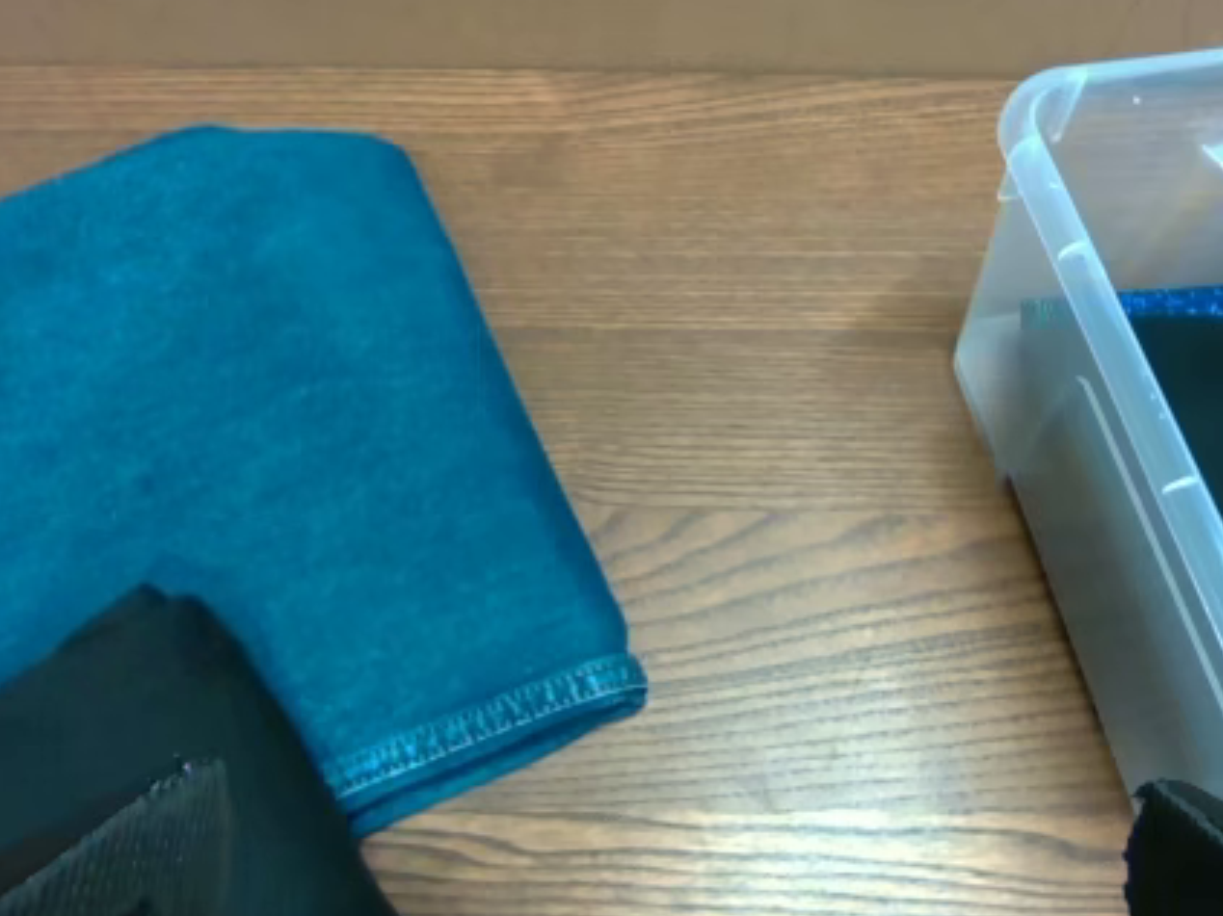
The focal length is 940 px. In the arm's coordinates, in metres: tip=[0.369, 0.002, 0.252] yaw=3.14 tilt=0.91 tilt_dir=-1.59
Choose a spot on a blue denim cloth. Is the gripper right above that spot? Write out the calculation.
Blue denim cloth: pixel (186, 394)
Spot straight below the gripper: (652, 904)
Offset right in the image: about -0.177 m
Offset up in the image: about 0.172 m
Image right, in the arm's axes = (cos(yaw), sin(yaw)) = (cos(3.14), sin(3.14)) = (-1.000, 0.002)
Image up, in the arm's axes = (-sin(yaw), cos(yaw)) = (-0.002, -1.000)
Move = offset right * image right + offset up * image up = -0.177 * (-1.000, 0.002) + 0.172 * (-0.002, -1.000) = (0.177, -0.172) m
Goal = tip + move = (0.369, 0.002) + (0.177, -0.172) = (0.546, -0.170) m
Length of the move = sqrt(0.177^2 + (-0.172)^2) = 0.247 m
Lined up (within 0.02 m)? 0.247 >= 0.02, so no
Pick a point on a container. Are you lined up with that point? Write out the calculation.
Container: pixel (1195, 160)
Spot straight below the gripper: (652, 904)
Offset right in the image: about 0.194 m
Offset up in the image: about 0.244 m
Image right, in the arm's axes = (cos(yaw), sin(yaw)) = (cos(3.14), sin(3.14)) = (-1.000, 0.002)
Image up, in the arm's axes = (-sin(yaw), cos(yaw)) = (-0.002, -1.000)
Move = offset right * image right + offset up * image up = 0.194 * (-1.000, 0.002) + 0.244 * (-0.002, -1.000) = (-0.194, -0.244) m
Goal = tip + move = (0.369, 0.002) + (-0.194, -0.244) = (0.175, -0.242) m
Length of the move = sqrt((-0.194)^2 + (-0.244)^2) = 0.312 m
Lined up (within 0.02 m)? 0.312 >= 0.02, so no
